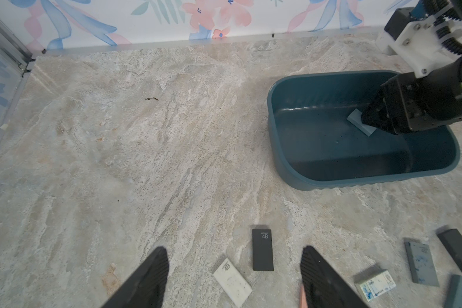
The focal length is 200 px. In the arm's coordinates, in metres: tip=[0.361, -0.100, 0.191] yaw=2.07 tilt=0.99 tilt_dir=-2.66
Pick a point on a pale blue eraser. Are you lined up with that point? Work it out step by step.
Pale blue eraser: at (355, 118)
Where the gripper would land if lowered straight down: (232, 258)
Error right in the picture ≈ 0.209 m
Error up in the picture ≈ 0.195 m
Picture right, in the arm's axes = (cos(yaw), sin(yaw)) = (cos(2.07), sin(2.07)) = (-0.479, 0.878)
Picture up, in the arm's axes = (-sin(yaw), cos(yaw)) = (-0.878, -0.479)
Move = error right × picture right + error up × picture up = 0.209 × (-0.479, 0.878) + 0.195 × (-0.878, -0.479) = (-0.271, 0.090) m
Goal = tip + move = (0.361, -0.100) + (-0.271, 0.090) = (0.090, -0.010) m
Length of the move = √((-0.271)² + 0.090²) = 0.286 m
Lined up (within 0.02 m)? 0.286 ≥ 0.02, so no
